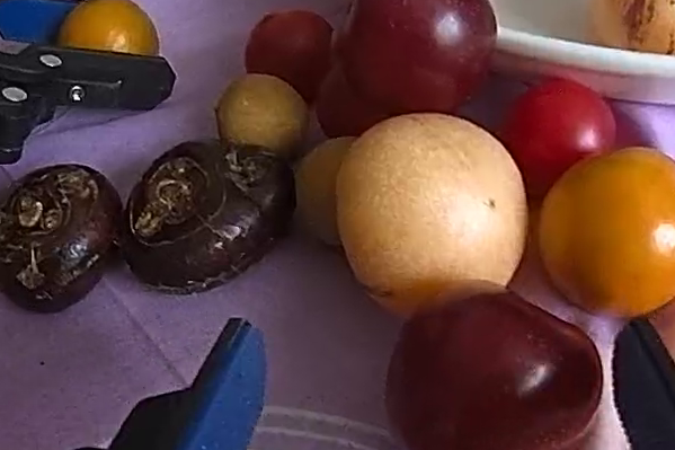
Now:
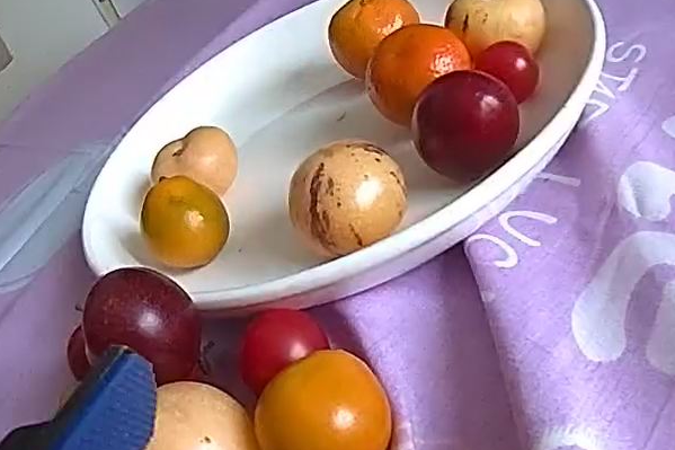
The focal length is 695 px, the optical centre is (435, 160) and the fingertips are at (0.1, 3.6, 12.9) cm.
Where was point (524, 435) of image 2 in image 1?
out of view
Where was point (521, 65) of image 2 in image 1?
out of view
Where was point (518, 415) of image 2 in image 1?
out of view
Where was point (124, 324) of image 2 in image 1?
[424, 12]
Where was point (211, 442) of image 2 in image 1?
[494, 208]
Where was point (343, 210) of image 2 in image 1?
[672, 9]
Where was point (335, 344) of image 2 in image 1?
[645, 149]
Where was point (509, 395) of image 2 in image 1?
out of view
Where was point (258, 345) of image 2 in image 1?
[540, 115]
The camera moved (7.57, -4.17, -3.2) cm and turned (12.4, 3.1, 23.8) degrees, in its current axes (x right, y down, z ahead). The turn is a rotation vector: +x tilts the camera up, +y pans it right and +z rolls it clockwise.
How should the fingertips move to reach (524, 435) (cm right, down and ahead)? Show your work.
Same point in image 1: out of view, so can't triangulate
Depth: about 16.5 cm
Right of the camera: about 2.2 cm
Down from the camera: about 7.0 cm
From the fingertips = (right, down, depth) - fingertips = (2.2, 7.0, 16.5) - (0.1, 3.6, 12.9) = (2.1, 3.4, 3.6) cm
If I closed now, would that point be between the fingertips? no
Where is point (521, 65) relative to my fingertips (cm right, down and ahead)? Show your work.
Same point in image 1: out of view, so can't triangulate
Depth: about 28.8 cm
Right of the camera = (x - centre x) * depth / focal length = (521 - 435) * 28.8 / 695 = 3.6 cm
Down from the camera = (y - centre y) * depth / focal length = (65 - 160) * 28.8 / 695 = -3.9 cm
From the fingertips = (right, down, depth) - fingertips = (3.6, -3.9, 28.8) - (0.1, 3.6, 12.9) = (3.5, -7.5, 15.9) cm
If I closed now, would that point be between the fingertips? no
